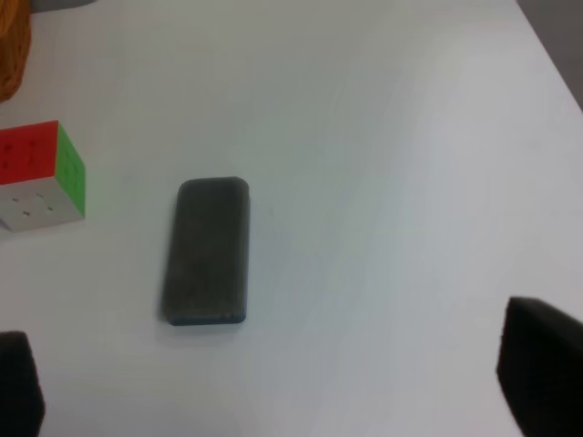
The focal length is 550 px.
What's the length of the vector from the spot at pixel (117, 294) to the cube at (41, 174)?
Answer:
8.2 cm
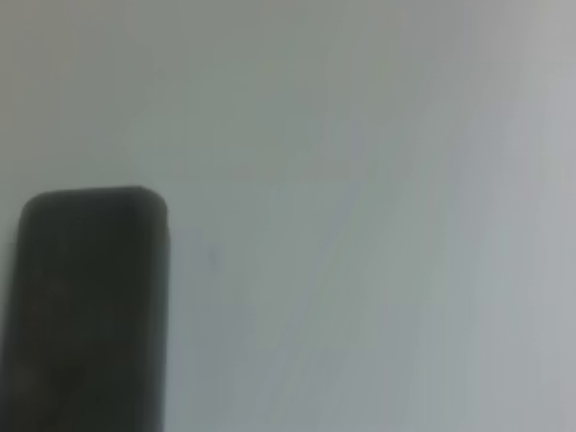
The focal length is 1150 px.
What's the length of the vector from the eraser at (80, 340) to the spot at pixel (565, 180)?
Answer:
16.6 cm
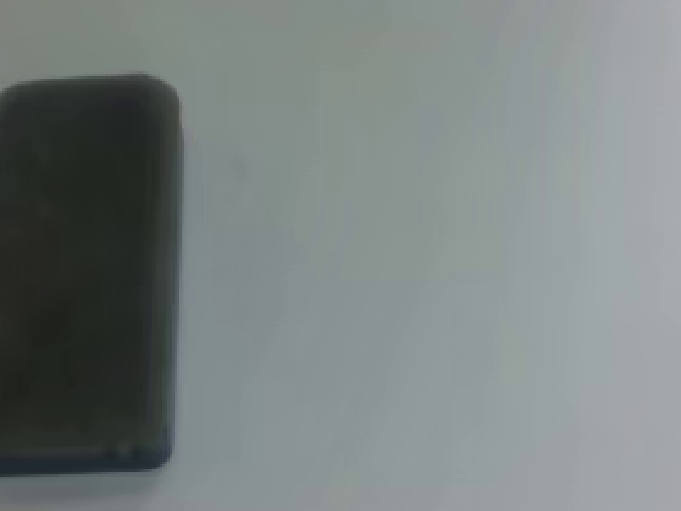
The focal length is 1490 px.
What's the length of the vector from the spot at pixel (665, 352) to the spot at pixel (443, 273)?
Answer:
5.2 cm
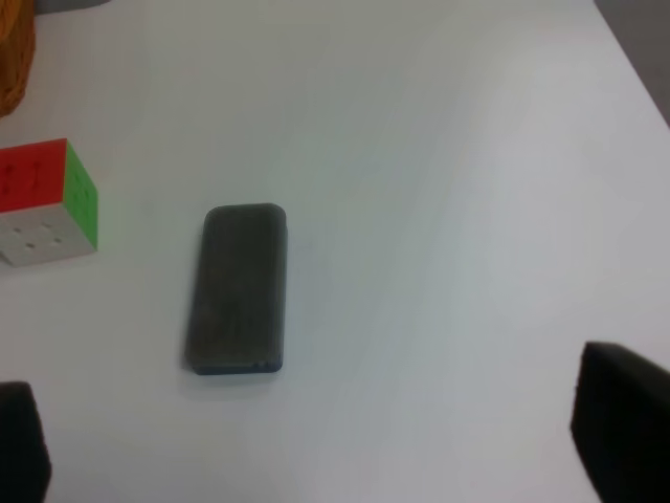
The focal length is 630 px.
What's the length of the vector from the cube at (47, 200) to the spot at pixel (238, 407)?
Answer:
14.3 cm
